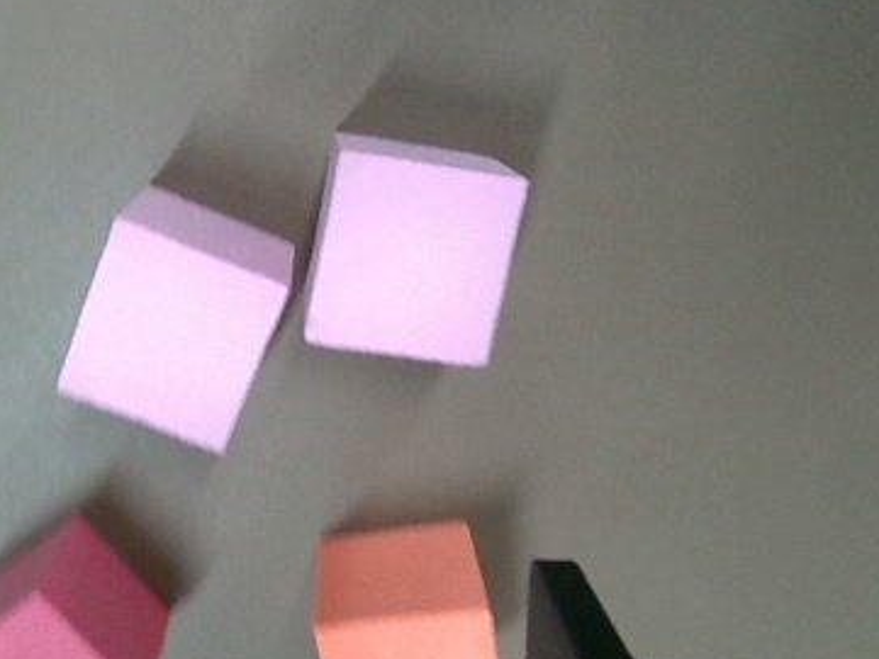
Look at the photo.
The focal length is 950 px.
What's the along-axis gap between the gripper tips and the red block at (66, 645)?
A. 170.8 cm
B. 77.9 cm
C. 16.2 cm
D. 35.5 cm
C.
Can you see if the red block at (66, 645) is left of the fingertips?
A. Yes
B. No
A.
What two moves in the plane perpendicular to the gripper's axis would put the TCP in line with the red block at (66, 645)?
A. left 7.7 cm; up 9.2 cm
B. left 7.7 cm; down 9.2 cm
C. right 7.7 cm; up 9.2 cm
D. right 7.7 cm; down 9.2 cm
B.
